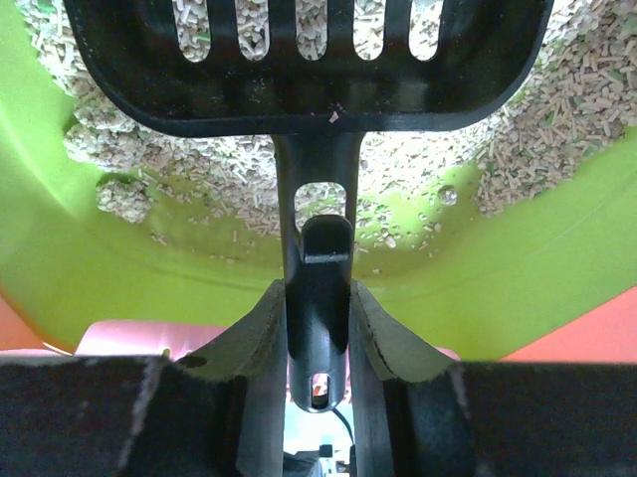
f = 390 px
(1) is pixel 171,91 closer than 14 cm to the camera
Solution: yes
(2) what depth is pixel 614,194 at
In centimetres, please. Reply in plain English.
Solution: That's 18 cm.
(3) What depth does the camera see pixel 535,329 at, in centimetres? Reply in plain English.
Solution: I'd say 21 cm.
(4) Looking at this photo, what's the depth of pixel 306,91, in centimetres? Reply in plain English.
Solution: Its depth is about 10 cm.
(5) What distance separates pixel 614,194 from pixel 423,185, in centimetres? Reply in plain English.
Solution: They're about 9 cm apart.
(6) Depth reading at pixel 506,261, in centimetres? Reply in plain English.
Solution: It's 24 cm away.
